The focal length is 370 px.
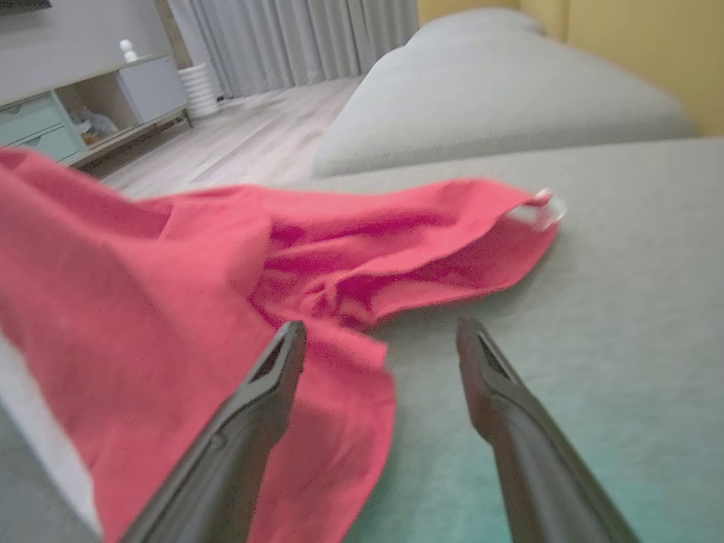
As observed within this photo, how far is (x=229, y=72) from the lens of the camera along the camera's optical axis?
3.657 m

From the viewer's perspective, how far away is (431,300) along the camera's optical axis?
165mm

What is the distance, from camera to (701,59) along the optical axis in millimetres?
500

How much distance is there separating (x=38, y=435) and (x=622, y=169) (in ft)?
1.209

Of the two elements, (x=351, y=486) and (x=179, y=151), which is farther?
(x=179, y=151)

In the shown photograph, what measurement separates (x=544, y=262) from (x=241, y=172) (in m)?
1.760

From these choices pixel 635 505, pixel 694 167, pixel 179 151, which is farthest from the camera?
pixel 179 151

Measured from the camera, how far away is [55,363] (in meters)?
0.148

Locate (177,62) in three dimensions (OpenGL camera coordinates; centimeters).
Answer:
(-143.5, 162.1, -303.3)

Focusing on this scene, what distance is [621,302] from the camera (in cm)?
15.8

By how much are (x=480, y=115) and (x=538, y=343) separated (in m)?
0.470

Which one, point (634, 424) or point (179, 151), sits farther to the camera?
point (179, 151)

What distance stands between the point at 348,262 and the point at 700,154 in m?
0.286

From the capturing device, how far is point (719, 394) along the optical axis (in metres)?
0.118

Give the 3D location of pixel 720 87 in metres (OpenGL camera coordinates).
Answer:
(0.463, 0.240, -0.462)

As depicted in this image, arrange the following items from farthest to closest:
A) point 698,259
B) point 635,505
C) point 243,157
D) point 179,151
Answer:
point 179,151
point 243,157
point 698,259
point 635,505

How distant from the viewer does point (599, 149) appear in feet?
1.005

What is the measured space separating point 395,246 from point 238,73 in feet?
13.337

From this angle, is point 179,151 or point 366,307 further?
point 179,151

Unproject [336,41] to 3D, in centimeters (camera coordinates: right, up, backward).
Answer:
(-21.4, 196.7, -333.4)

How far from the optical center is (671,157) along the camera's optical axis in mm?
273

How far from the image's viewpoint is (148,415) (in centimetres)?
14.8

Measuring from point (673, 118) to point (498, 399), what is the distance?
600mm
